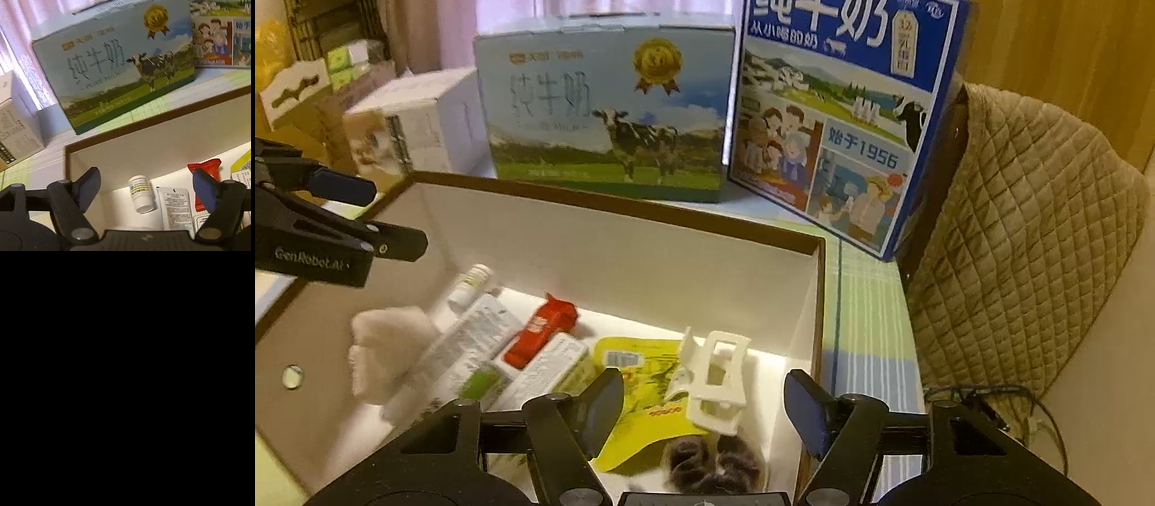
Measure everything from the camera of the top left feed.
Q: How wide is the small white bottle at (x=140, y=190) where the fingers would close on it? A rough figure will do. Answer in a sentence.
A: I'd put it at 0.03 metres.
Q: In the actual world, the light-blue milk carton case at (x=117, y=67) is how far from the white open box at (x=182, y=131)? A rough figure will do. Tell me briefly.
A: Approximately 0.17 metres.
